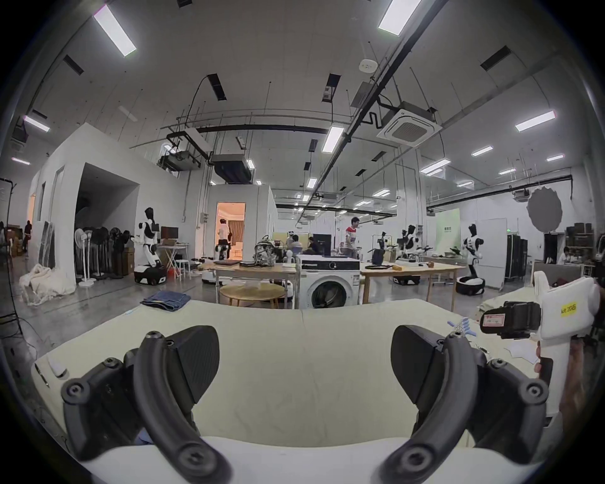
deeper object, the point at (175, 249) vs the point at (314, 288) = point at (175, 249)
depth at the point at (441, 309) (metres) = 0.96
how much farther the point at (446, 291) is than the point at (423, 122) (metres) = 0.91
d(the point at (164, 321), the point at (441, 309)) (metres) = 1.69
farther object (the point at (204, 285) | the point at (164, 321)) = point at (204, 285)
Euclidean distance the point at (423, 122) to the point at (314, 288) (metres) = 3.46
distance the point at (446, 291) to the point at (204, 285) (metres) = 5.51
